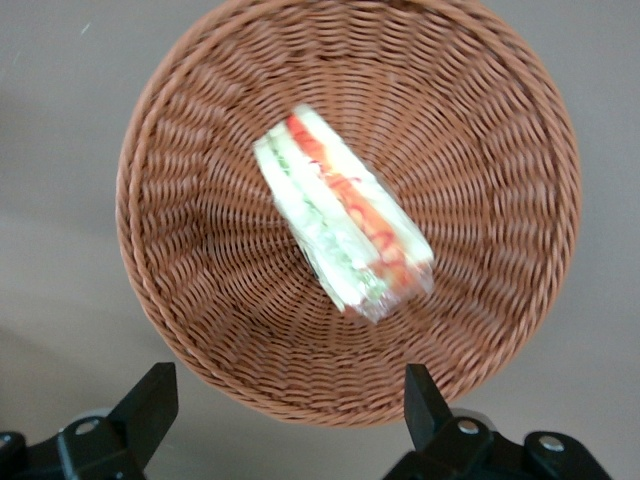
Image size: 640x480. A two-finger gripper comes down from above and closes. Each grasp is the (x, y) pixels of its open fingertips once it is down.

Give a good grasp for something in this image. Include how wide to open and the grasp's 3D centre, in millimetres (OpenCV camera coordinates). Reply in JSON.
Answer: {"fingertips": [[306, 307], [437, 186]], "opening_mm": 89, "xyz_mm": [24, 2, 195]}

